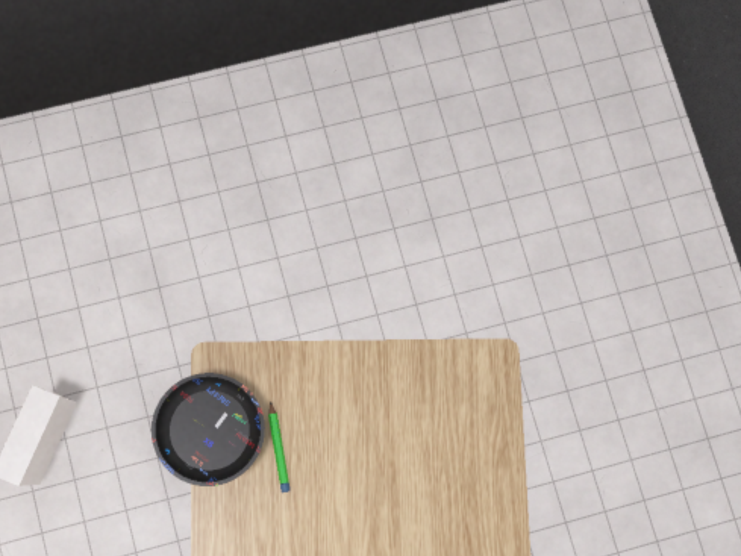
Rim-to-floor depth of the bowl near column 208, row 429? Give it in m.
0.02 meters
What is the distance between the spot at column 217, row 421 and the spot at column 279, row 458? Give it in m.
0.07 meters
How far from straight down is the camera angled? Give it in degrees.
15 degrees
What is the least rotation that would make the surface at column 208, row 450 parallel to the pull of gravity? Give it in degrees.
90 degrees
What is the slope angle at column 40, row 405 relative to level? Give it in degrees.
0 degrees
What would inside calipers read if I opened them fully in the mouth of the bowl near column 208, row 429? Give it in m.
0.10 meters
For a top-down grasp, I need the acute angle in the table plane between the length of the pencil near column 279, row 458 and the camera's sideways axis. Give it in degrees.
79 degrees
